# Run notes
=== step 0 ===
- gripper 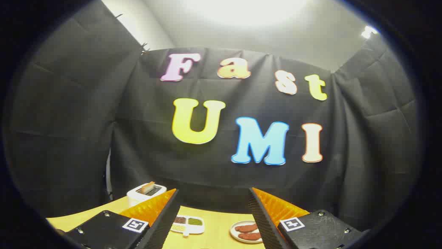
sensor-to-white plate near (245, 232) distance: 0.394 meters.
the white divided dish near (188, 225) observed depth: 0.428 meters.
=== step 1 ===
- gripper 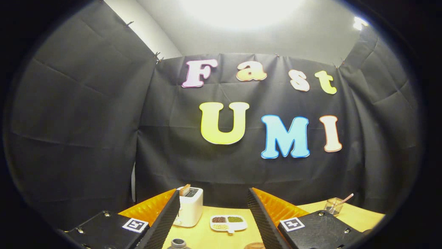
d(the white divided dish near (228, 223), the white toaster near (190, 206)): 0.202 meters.
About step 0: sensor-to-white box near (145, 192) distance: 0.445 meters.
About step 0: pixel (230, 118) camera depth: 0.791 meters.
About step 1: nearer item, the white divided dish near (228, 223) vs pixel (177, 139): The white divided dish near (228, 223).
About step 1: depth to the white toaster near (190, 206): 0.396 meters.
